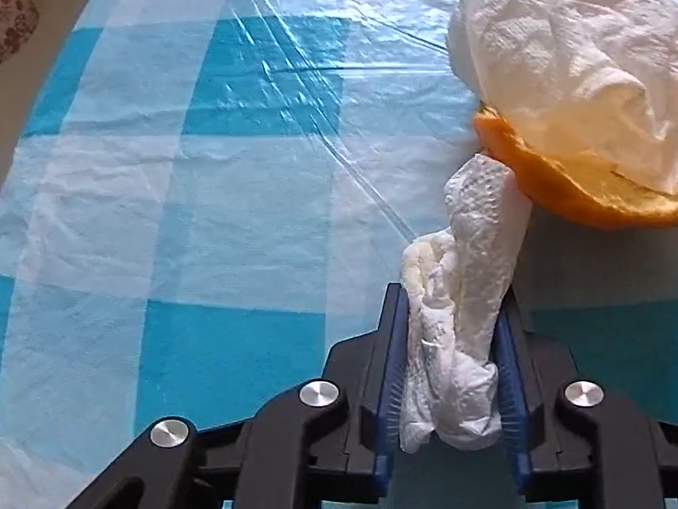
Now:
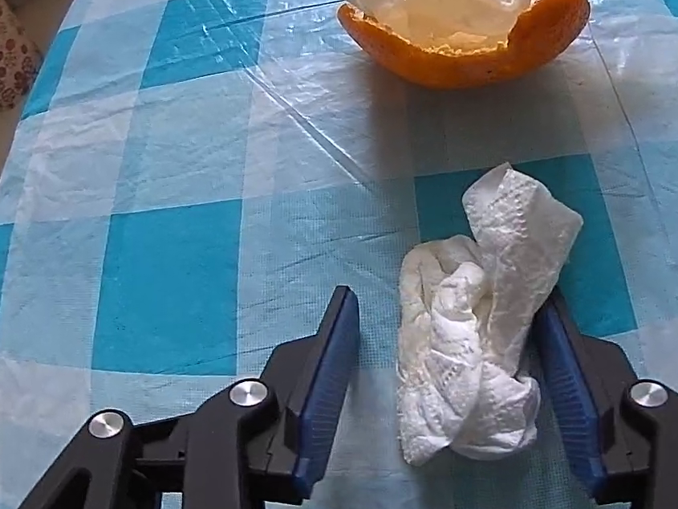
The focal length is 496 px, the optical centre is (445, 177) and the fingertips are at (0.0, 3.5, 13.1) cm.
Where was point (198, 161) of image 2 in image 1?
[264, 253]
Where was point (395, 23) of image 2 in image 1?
[532, 137]
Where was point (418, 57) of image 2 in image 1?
[586, 206]
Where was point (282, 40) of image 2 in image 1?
[369, 108]
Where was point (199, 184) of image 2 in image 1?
[266, 284]
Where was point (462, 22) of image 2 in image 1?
[605, 147]
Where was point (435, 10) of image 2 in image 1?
[578, 129]
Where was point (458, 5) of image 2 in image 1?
[606, 128]
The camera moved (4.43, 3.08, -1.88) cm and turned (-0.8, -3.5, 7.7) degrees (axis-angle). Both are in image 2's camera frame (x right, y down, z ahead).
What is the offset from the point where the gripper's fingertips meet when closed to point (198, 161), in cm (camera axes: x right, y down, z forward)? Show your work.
Same point in image 1: (264, 253)
Lens distortion: too large to triangulate
Depth ≈ 15.2 cm
Right of the camera ≈ -8.3 cm
Down from the camera ≈ -0.5 cm
Offset = (right, down, depth) - fingertips = (-8.3, -0.5, 15.2) - (0.0, 3.5, 13.1) = (-8.3, -4.0, 2.1) cm
Between the fingers? no
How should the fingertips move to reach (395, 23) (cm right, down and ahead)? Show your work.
Same point in image 1: (532, 137)
Lens distortion: small
Without the rotation = (532, 137) rotated by (0.8, 3.5, -7.7) degrees = (557, 116)
Shift in x = 557 - 395 = 162 px
Pixels from centre = 557 - 445 = 112 px
Depth = (focal length * move right - pixels from centre * move ahead) / shift = (496 * 4.43 - 112 * (-1.88)) / 162 = (2197.28 - (-210.56)) / 162 = 2407.84 / 162 = 14.9 cm
Right of the camera ≈ -1.6 cm
Down from the camera ≈ -4.8 cm
Offset = (right, down, depth) - fingertips = (-1.6, -4.8, 14.9) - (0.0, 3.5, 13.1) = (-1.6, -8.3, 1.8) cm
Between the fingers? no
